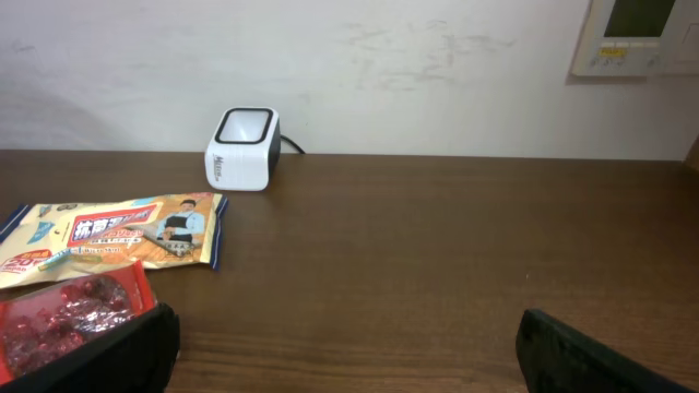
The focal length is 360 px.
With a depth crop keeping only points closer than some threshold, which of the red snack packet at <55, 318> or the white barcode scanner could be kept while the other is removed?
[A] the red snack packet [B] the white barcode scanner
[A] the red snack packet
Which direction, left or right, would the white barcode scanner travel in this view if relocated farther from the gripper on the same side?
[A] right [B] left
[B] left
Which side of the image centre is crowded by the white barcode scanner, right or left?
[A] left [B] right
[A] left
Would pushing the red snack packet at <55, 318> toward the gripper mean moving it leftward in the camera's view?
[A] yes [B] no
[B] no
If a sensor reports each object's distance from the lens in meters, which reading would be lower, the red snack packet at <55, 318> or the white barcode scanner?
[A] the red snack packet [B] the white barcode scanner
[A] the red snack packet
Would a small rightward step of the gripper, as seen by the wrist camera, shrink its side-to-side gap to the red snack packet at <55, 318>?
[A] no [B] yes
[A] no
